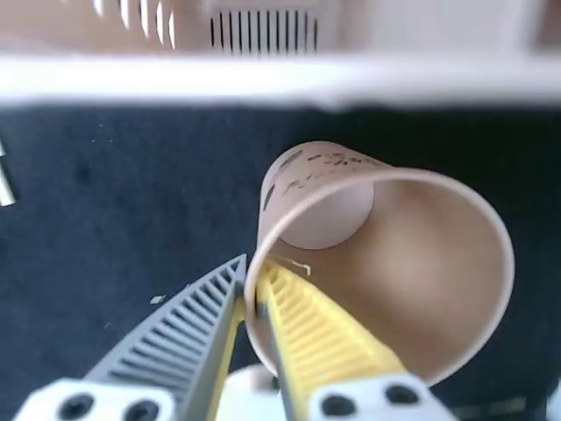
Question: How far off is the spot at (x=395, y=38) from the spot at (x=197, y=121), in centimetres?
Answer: 10.1 centimeters

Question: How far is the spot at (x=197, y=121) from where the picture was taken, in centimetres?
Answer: 19.4 centimeters

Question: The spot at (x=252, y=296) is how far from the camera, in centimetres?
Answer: 11.8 centimeters

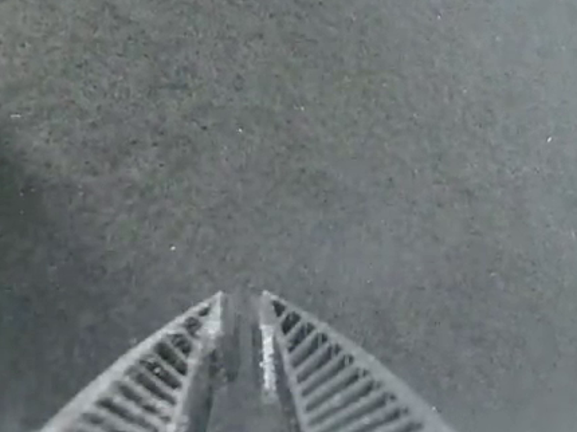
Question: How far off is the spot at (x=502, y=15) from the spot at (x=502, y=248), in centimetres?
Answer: 9.8 centimeters

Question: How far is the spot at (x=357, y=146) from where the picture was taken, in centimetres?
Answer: 20.0 centimeters

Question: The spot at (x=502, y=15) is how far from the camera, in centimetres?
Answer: 24.2 centimeters

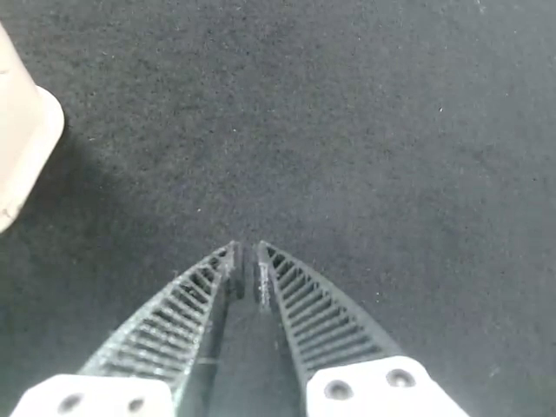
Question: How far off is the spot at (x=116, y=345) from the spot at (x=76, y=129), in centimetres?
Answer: 11.8 centimeters

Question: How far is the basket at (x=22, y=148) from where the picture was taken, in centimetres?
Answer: 14.6 centimeters

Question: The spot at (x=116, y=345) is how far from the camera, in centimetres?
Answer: 8.9 centimeters

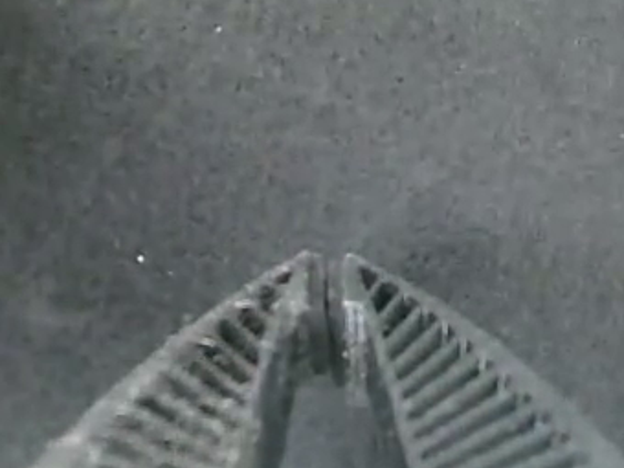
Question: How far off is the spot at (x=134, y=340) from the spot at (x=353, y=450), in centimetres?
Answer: 4.2 centimeters

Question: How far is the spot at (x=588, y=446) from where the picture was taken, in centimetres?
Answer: 8.9 centimeters

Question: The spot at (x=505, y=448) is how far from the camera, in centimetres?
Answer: 9.0 centimeters

